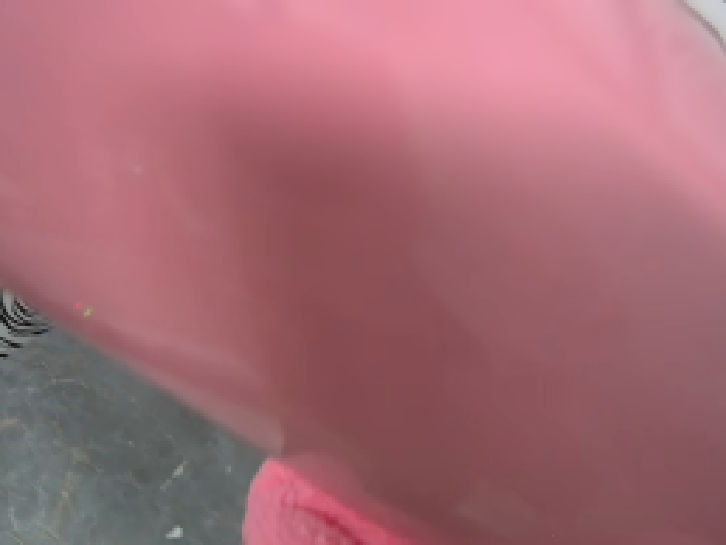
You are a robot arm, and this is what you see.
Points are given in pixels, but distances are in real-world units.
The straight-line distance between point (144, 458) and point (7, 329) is 14 inches.
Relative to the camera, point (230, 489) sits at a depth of 12 inches.
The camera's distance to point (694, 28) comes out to 21 inches.
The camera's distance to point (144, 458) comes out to 13 inches.
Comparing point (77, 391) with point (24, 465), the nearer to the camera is point (24, 465).
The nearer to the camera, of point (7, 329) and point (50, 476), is point (50, 476).
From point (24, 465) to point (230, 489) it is 8 inches.
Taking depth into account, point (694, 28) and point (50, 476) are 28 inches apart.
